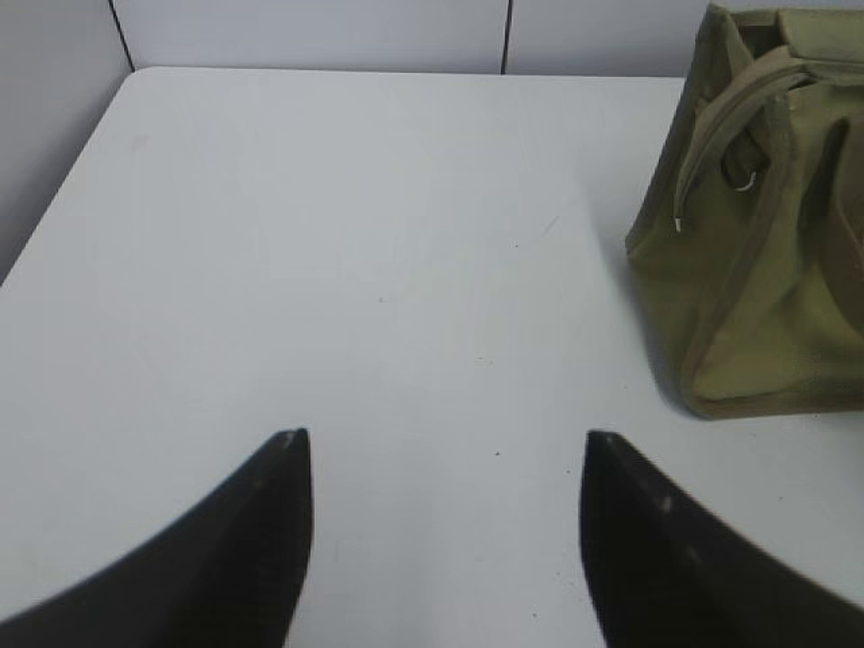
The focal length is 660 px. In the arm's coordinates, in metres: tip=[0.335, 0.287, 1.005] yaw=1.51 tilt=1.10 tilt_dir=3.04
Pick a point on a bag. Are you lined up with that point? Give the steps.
Bag: pixel (756, 231)
Spot straight below the gripper: below the picture
Gap right in the picture: about 0.172 m
Gap up in the picture: about 0.207 m
Picture right, in the arm's axes = (cos(yaw), sin(yaw)) = (cos(1.51), sin(1.51)) = (0.061, 0.998)
Picture up, in the arm's axes = (-sin(yaw), cos(yaw)) = (-0.998, 0.061)
Move = gap right * picture right + gap up * picture up = 0.172 * (0.061, 0.998) + 0.207 * (-0.998, 0.061) = (-0.196, 0.184) m
Target = tip + move = (0.335, 0.287) + (-0.196, 0.184) = (0.139, 0.471) m
Length of the move = sqrt((-0.196)^2 + 0.184^2) = 0.269 m
Lined up (within 0.02 m)? 0.269 >= 0.02, so no
